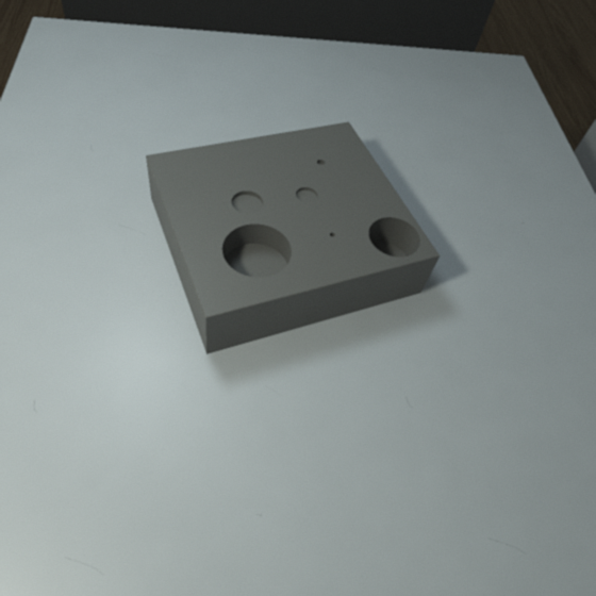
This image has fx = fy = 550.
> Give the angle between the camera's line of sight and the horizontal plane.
approximately 54°
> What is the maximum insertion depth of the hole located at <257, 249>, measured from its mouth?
approximately 2.4 cm
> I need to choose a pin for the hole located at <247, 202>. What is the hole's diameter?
approximately 2.6 cm
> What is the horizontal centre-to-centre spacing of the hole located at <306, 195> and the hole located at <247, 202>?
approximately 5.1 cm
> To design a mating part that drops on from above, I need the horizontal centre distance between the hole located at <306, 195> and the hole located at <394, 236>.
approximately 8.1 cm
